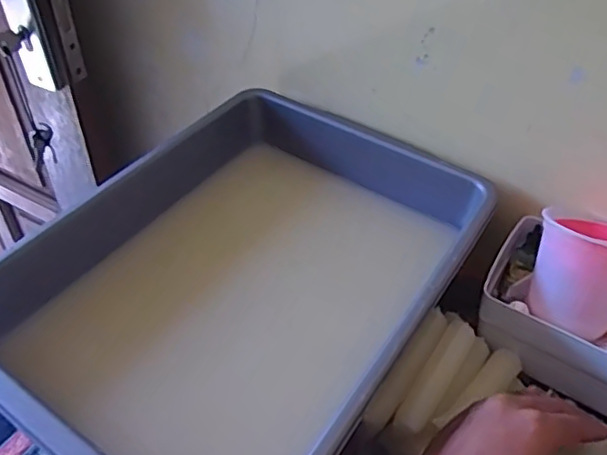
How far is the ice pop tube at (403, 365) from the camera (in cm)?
47.2
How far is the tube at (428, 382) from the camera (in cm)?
47.3
